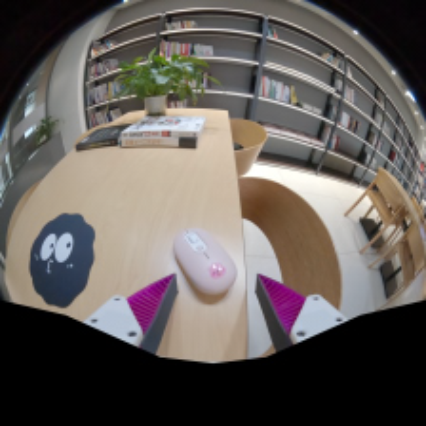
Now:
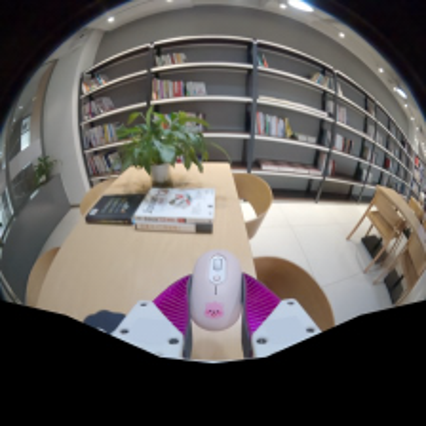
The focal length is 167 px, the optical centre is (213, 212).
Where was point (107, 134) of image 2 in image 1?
[111, 91]
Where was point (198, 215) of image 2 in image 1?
[183, 129]
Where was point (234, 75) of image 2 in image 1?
[243, 42]
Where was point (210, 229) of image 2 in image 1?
[194, 144]
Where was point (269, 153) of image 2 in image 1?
[272, 117]
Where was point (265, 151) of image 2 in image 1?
[268, 114]
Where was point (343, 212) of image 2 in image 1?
[343, 189]
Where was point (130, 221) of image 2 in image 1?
[116, 141]
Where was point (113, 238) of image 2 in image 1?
[96, 156]
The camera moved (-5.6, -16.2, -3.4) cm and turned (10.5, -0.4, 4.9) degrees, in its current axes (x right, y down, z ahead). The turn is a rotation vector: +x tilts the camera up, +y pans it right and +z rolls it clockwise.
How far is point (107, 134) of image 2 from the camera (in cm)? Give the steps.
Match in image 1: (111, 91)
Lens distortion: too large to triangulate
Depth: about 163.8 cm
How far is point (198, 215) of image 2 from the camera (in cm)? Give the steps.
Match in image 1: (183, 129)
Lens distortion: too large to triangulate
Depth: about 52.0 cm
